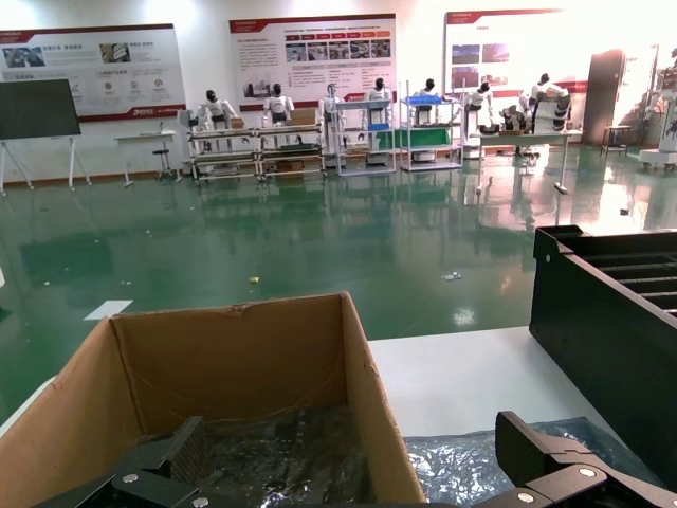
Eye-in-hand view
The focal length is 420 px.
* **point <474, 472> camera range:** 14.9 in
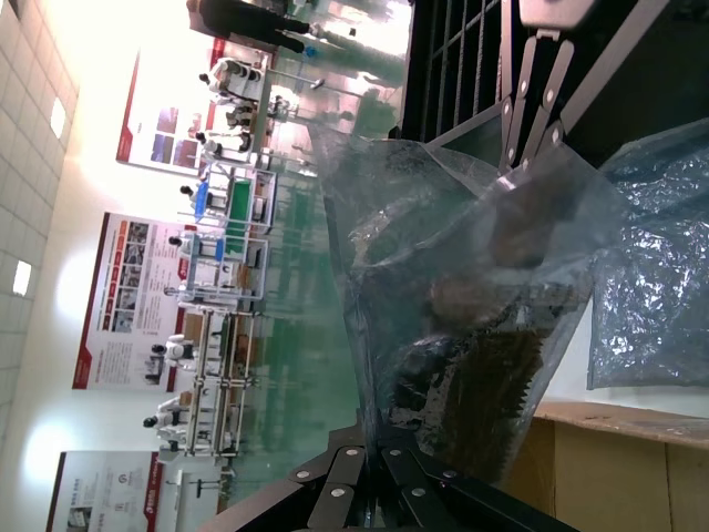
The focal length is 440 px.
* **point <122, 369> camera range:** 237.4 in
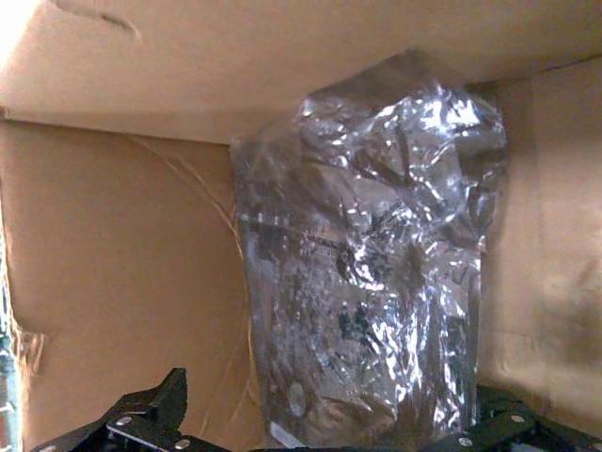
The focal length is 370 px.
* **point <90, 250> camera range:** 7.5 in
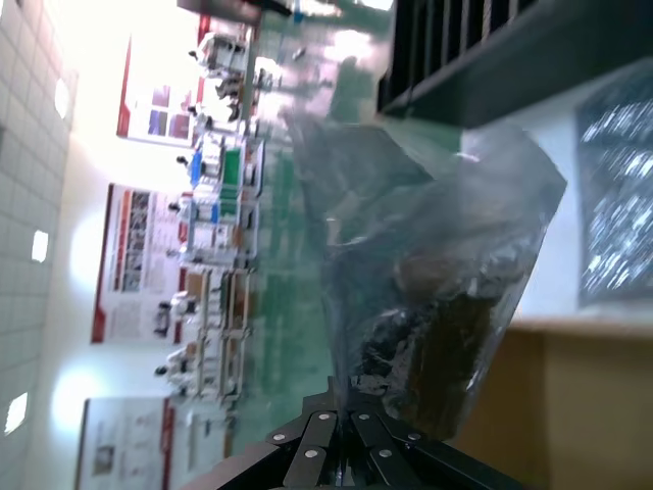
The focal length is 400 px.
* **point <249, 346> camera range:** 236.2 in
